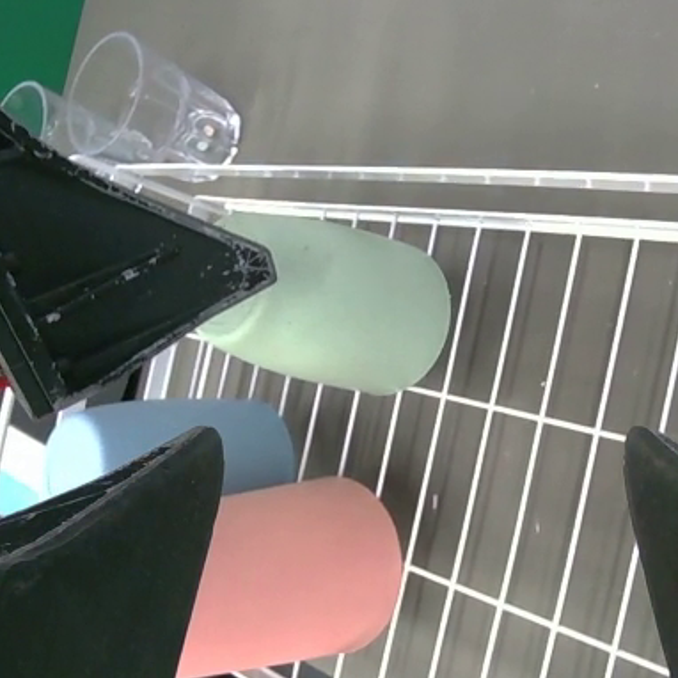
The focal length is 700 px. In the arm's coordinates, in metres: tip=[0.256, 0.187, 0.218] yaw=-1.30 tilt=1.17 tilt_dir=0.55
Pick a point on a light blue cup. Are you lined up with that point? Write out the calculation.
Light blue cup: at (98, 439)
Going straight down, the gripper lands at: (669, 472)
Gap right in the picture ≈ -0.208 m
Gap up in the picture ≈ 0.012 m
Picture right, in the arm's axes = (cos(yaw), sin(yaw)) = (cos(-1.30), sin(-1.30)) = (0.267, -0.964)
Picture up, in the arm's axes = (-sin(yaw), cos(yaw)) = (0.964, 0.267)
Move = gap right · picture right + gap up · picture up = -0.208 · (0.267, -0.964) + 0.012 · (0.964, 0.267) = (-0.044, 0.204) m
Target = tip + move = (0.256, 0.187) + (-0.044, 0.204) = (0.212, 0.391) m
Distance to move = √((-0.044)² + 0.204²) = 0.209 m
Lined up (within 0.02 m)? 0.209 ≥ 0.02, so no
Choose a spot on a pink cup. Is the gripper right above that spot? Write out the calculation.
Pink cup: at (300, 581)
Going straight down, the gripper lands at: (669, 472)
Gap right in the picture ≈ -0.127 m
Gap up in the picture ≈ -0.047 m
Picture right, in the arm's axes = (cos(yaw), sin(yaw)) = (cos(-1.30), sin(-1.30)) = (0.267, -0.964)
Picture up, in the arm's axes = (-sin(yaw), cos(yaw)) = (0.964, 0.267)
Move = gap right · picture right + gap up · picture up = -0.127 · (0.267, -0.964) + (-0.047) · (0.964, 0.267) = (-0.079, 0.110) m
Target = tip + move = (0.256, 0.187) + (-0.079, 0.110) = (0.177, 0.297) m
Distance to move = √((-0.079)² + 0.110²) = 0.135 m
Lined up (within 0.02 m)? 0.135 ≥ 0.02, so no
